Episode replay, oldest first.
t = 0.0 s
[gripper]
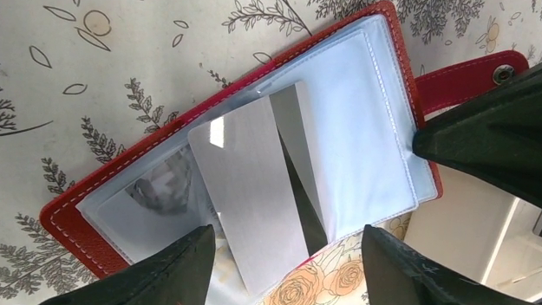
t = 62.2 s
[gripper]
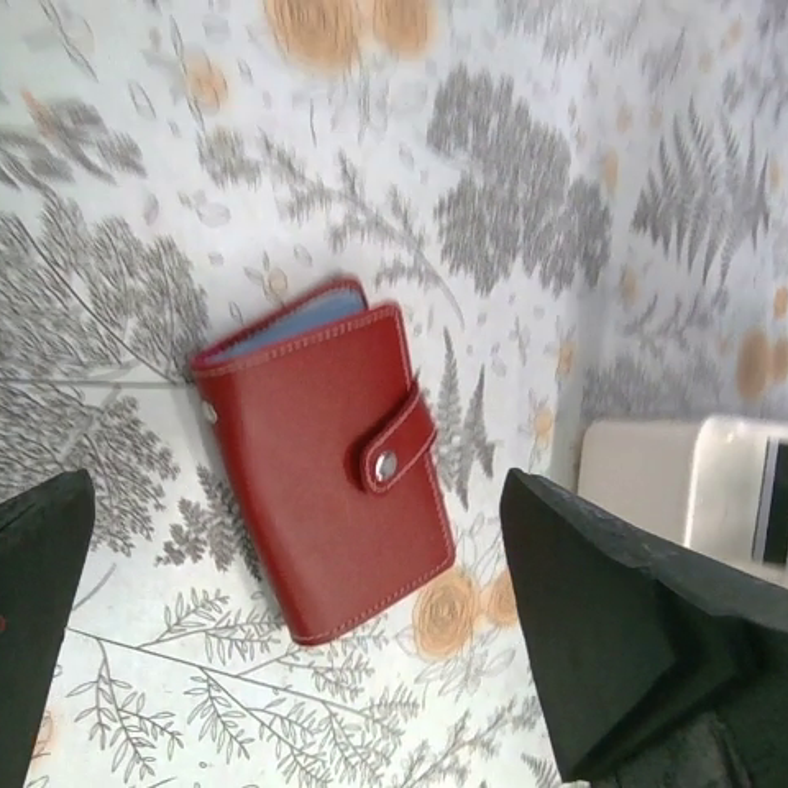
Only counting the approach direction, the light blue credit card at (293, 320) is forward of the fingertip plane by 9.0 centimetres.
